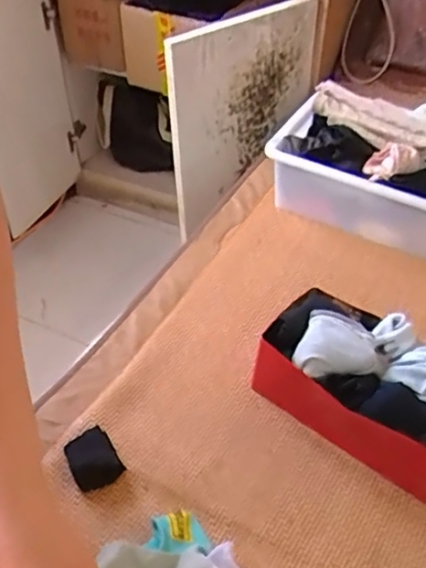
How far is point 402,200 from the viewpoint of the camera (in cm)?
84.2

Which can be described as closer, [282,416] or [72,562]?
[72,562]

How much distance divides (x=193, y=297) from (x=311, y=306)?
0.21m

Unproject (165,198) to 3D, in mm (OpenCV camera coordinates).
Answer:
(-137, -238, 1670)

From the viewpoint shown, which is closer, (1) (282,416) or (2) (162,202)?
(1) (282,416)

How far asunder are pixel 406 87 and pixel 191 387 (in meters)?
0.92

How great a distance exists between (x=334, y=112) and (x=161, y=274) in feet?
1.41

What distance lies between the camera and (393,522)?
58.3cm

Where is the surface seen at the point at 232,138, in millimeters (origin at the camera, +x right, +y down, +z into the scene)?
(39, -297, 1237)

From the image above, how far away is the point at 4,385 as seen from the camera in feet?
1.14

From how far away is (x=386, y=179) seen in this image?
900mm

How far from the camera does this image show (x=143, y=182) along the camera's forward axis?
1.71 meters

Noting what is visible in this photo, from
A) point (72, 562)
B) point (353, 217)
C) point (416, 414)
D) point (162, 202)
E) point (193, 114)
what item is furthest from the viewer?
point (162, 202)

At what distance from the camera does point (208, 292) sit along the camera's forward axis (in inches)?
32.80

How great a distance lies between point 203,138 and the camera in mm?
1208

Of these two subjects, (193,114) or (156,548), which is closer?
(156,548)

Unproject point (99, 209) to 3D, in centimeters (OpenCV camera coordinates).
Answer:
(-35.6, -22.4, 179.2)

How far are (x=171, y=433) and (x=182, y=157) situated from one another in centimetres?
69.7

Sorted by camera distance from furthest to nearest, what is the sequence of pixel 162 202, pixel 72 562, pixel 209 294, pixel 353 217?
pixel 162 202
pixel 353 217
pixel 209 294
pixel 72 562

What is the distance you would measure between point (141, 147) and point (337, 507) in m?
1.31

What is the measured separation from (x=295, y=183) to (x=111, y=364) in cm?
43.0

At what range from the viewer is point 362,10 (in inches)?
53.32

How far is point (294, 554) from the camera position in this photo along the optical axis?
552mm
